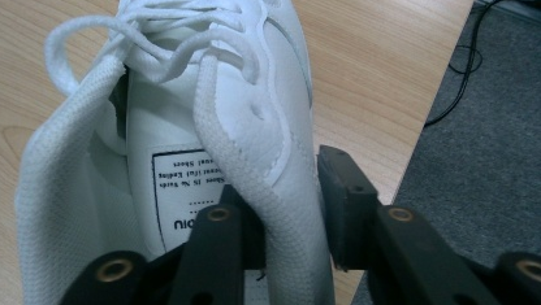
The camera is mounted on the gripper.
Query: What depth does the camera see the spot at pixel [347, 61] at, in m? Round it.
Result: Its depth is about 0.19 m.
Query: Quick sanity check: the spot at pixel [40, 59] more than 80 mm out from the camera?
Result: Yes.
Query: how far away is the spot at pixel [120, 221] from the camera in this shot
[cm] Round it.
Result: Estimated at 11 cm.
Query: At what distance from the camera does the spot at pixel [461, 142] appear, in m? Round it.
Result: About 0.84 m.
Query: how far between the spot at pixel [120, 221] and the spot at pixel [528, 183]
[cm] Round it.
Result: ~106 cm
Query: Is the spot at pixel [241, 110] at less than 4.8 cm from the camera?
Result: No.
